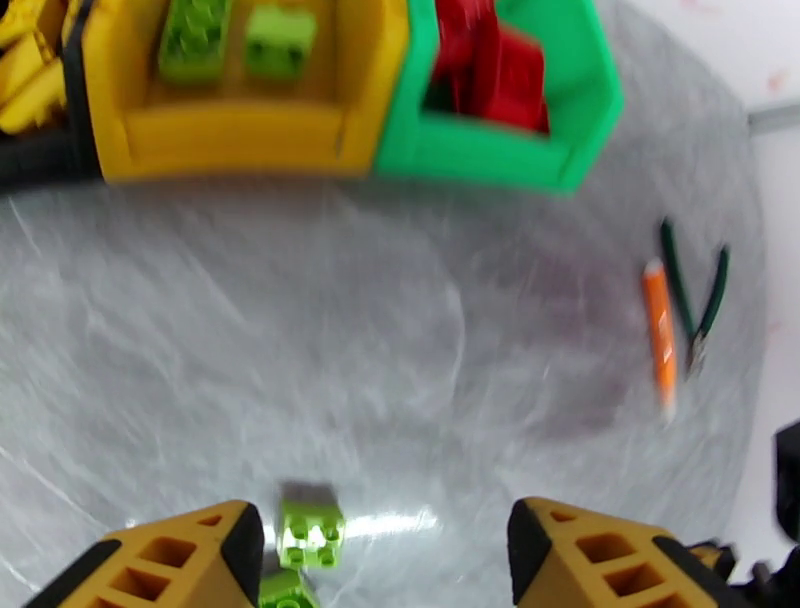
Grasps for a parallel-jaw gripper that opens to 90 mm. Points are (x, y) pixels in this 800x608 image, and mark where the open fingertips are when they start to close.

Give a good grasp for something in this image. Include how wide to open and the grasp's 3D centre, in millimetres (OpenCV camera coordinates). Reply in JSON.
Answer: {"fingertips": [[256, 524], [356, 534]], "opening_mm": 56, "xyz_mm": [-43, 116, 199]}

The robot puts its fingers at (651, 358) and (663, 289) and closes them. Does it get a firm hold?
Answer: No

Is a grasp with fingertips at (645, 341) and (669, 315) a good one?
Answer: Yes

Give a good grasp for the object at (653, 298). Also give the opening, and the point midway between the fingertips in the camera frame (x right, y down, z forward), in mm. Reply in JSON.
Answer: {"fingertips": [[639, 335], [674, 313]], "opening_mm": 58, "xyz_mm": [217, 9, 285]}

